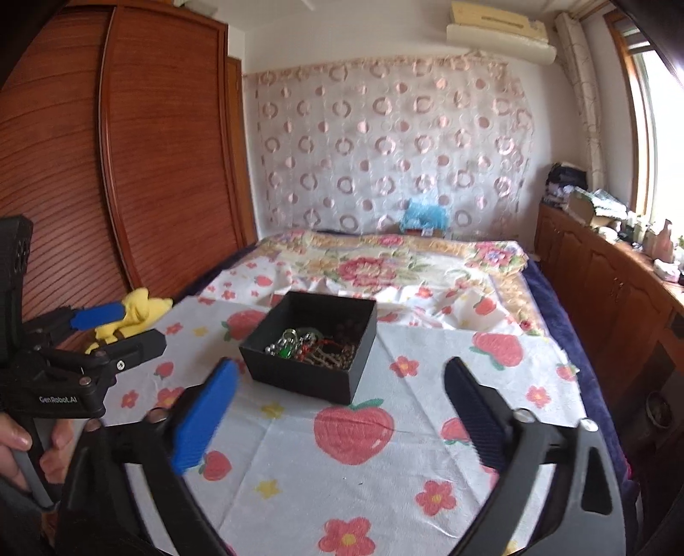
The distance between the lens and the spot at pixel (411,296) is 0.932 metres.
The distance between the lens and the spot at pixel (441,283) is 1.012 metres.
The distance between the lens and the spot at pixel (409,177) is 1.872 metres.
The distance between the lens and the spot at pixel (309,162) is 1.991 metres.
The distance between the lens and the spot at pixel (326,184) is 2.048 metres.
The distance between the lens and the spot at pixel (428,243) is 1.319 metres.
